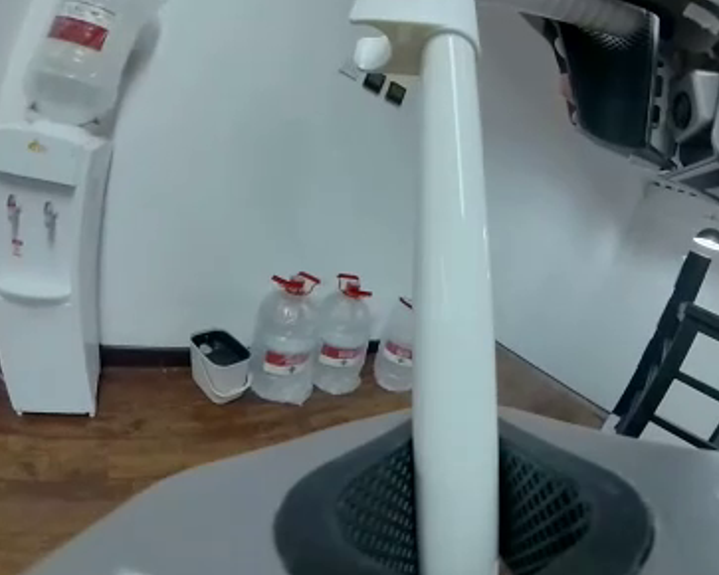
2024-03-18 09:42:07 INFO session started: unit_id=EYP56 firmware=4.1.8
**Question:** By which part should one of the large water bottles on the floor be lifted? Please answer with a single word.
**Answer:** Handle

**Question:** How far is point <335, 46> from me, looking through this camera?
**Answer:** 3.3 ft.

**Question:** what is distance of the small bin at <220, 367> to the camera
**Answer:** 3.7 ft.

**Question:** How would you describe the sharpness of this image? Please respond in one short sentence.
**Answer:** The image is somewhat soft and lacks fine detail.

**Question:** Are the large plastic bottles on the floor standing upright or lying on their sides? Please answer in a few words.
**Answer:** They are standing upright.

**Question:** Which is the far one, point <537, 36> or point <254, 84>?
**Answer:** Point <537, 36>.

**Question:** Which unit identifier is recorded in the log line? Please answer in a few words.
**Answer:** The unit identifier is EYP56.

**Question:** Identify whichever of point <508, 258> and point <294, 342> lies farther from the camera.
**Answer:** Point <508, 258>.

